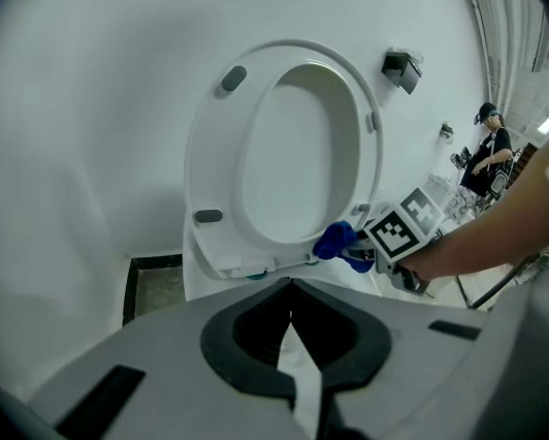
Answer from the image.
[request] Depth-wise, the toilet seat near 218,149 or the cloth near 340,244: which comes first?
[reply] toilet seat
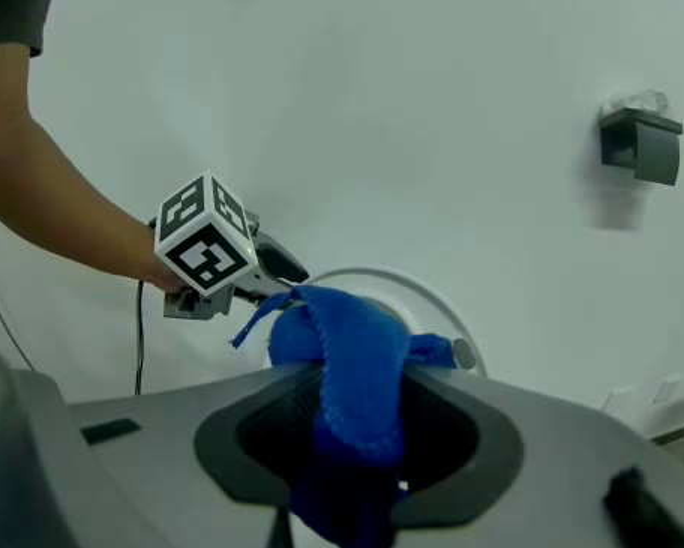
[request] Depth-wise, point 381,329 or point 185,311: which comes first?
[reply] point 381,329
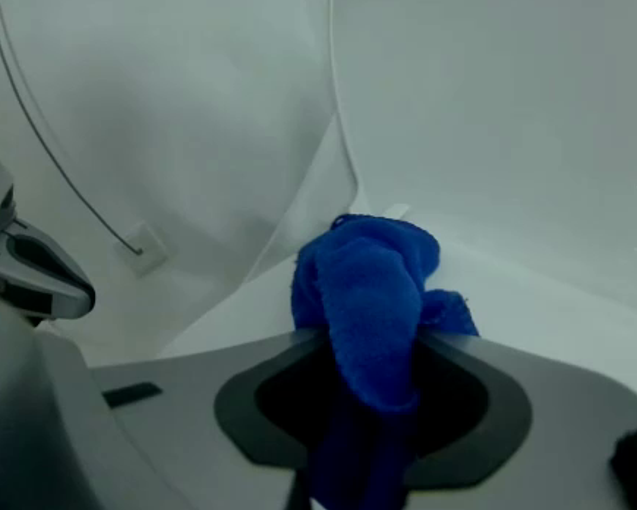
[request] Depth-wise, point 202,321 or the cloth near 372,314: which comes first?
[reply] cloth near 372,314
